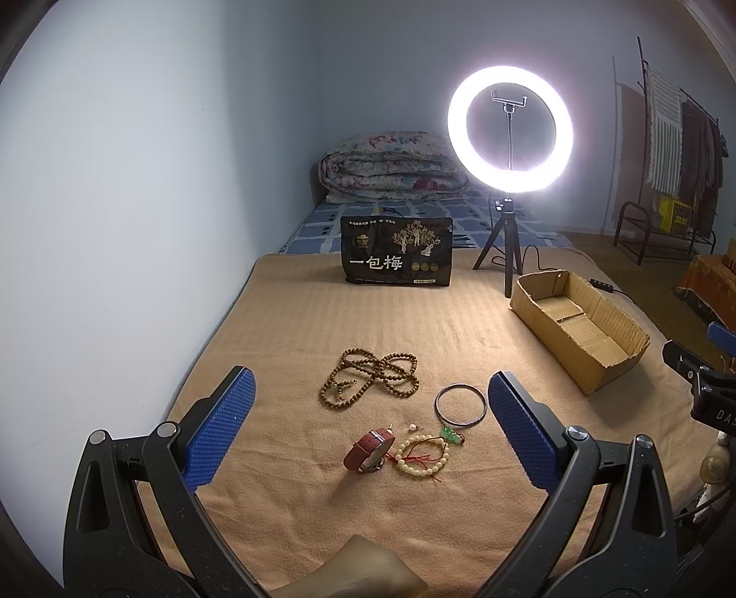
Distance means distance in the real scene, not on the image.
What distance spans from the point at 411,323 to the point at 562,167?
0.439m

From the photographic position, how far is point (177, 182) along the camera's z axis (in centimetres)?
38.2

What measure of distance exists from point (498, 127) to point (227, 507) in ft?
2.377

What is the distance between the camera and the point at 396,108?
1394 millimetres

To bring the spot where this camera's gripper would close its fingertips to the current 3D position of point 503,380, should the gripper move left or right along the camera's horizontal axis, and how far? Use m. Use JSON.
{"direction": "right", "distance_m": 0.051}

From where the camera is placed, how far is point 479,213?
1076 mm

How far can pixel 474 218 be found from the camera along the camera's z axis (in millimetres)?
1022

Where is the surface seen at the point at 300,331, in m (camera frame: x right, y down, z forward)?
(-0.122, 0.072, 0.489)

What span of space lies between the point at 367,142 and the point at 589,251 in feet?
5.127

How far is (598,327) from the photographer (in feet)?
1.375

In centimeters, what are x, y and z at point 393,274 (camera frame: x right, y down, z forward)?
(5.2, -3.4, 60.1)

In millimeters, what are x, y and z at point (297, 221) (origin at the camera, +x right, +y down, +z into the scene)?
(-277, -269, 1052)

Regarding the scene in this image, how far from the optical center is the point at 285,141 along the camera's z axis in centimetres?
87.4

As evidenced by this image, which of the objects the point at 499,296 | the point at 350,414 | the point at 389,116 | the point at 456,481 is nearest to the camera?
the point at 456,481

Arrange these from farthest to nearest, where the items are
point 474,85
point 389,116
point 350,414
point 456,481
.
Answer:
point 389,116 > point 474,85 > point 350,414 > point 456,481

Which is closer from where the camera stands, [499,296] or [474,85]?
[474,85]

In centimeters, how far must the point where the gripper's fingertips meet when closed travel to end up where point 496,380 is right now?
5.9

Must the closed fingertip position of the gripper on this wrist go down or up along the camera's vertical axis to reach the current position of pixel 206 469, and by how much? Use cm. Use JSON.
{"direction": "down", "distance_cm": 2.0}

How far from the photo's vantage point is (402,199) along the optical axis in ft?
4.139

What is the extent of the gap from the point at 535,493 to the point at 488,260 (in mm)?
576

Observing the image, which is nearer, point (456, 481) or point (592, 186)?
point (456, 481)

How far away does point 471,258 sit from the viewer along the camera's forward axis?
0.701m

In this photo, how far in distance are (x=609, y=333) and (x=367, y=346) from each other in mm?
464

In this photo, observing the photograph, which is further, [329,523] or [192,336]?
[192,336]

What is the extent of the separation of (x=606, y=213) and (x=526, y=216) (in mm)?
1374

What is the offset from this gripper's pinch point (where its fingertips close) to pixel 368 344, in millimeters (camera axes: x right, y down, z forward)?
(-1, 53, 324)

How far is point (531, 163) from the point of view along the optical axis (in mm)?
451
